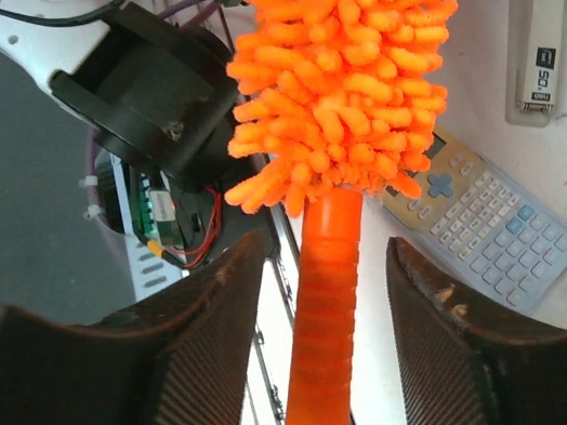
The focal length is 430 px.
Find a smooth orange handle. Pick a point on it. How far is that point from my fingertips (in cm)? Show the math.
Where the fingertips would meet: at (325, 243), depth ~ 14.9 cm
Smooth orange handle: at (317, 413), depth ~ 14.4 cm
Forward = object depth - fingertip depth = 14.4 - 14.9 = -0.5 cm
Right of the fingertips ~ -0.3 cm
Down from the fingertips ~ 5.7 cm
Straight-line distance = sqrt(forward**2 + right**2 + down**2) = sqrt((-0.5)**2 + (-0.3)**2 + 5.7**2) = 5.7 cm
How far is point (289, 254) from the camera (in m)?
0.33
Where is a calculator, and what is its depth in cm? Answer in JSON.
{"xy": [476, 221], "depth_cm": 30.8}
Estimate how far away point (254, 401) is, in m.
0.30
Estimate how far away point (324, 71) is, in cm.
15.7
